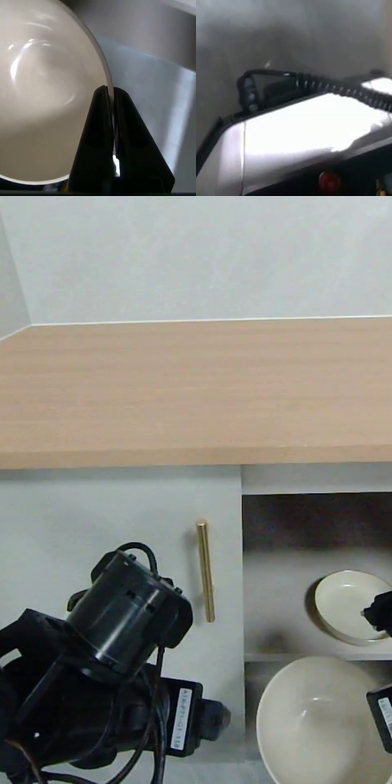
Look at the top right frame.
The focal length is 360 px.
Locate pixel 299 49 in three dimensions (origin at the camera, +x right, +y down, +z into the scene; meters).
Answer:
(0.009, -0.092, 0.691)

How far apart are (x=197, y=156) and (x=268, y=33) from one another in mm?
304

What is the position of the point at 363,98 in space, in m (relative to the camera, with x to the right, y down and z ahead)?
(0.087, 0.002, 0.461)

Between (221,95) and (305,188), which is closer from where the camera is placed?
(305,188)

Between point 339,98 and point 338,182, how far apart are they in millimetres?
117

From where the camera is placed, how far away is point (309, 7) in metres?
0.685

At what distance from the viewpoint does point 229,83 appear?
66.6cm

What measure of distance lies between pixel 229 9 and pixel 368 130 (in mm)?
340

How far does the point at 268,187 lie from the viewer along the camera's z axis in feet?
1.516

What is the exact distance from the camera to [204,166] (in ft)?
1.434

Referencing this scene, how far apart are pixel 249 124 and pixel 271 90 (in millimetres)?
58

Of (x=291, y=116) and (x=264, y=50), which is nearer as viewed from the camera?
(x=291, y=116)

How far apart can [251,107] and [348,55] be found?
12.59 inches

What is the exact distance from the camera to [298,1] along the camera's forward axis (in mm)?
677

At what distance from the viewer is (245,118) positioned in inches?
17.35

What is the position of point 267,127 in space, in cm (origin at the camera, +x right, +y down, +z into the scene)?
(-3.5, 3.7, 44.5)

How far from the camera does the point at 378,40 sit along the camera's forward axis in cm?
73.0

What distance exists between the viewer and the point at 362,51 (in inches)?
28.54

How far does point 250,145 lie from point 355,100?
147mm

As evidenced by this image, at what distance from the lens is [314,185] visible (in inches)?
18.93
